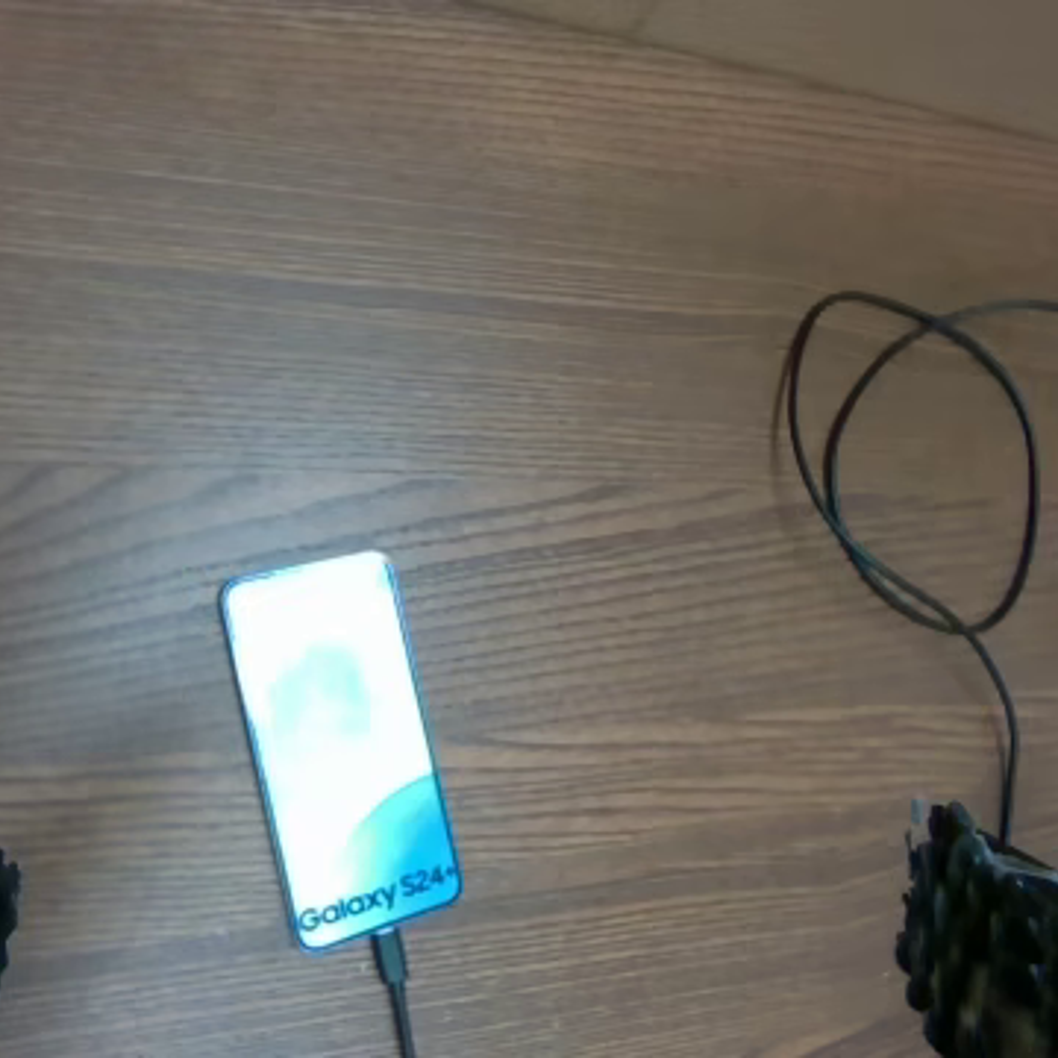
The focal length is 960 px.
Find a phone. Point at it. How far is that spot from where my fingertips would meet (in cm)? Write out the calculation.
Where the fingertips would meet: pixel (457, 869), depth ≈ 9.5 cm
Phone: pixel (310, 615), depth ≈ 41.2 cm
Ahead = object depth − fingertip depth = 41.2 − 9.5 = 31.7 cm
Right of the fingertips ≈ -6.7 cm
Down from the fingertips ≈ 0.3 cm
Total distance = √(ahead² + right² + down²) = √(31.7² + (-6.7)² + 0.3²) = 32.4 cm
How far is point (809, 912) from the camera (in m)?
0.49
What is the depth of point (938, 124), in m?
0.62
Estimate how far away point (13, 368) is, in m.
0.39
